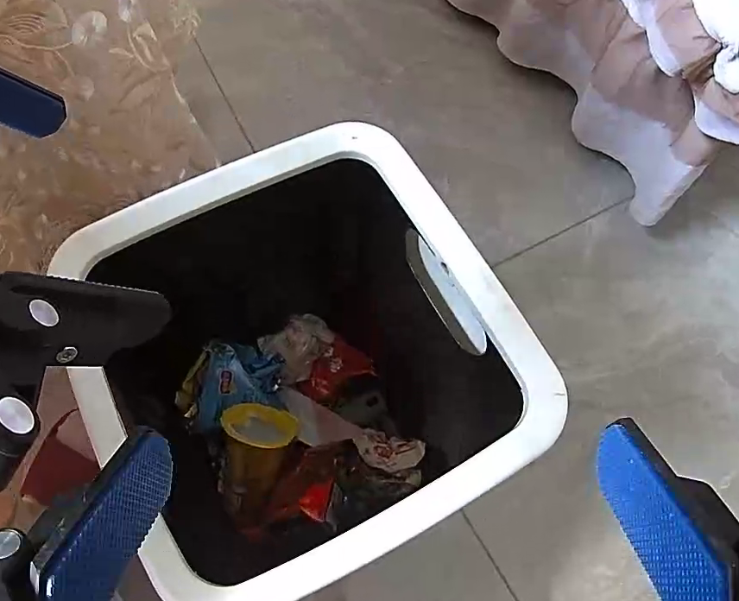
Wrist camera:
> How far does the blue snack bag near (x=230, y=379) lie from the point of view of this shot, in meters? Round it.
0.40 m
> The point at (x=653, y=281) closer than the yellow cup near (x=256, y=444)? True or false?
false
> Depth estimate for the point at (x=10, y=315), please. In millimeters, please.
86 mm
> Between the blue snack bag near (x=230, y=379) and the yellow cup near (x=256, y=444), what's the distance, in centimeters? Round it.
6 cm
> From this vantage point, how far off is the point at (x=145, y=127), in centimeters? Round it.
34 cm
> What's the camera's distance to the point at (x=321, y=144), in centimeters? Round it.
28 cm
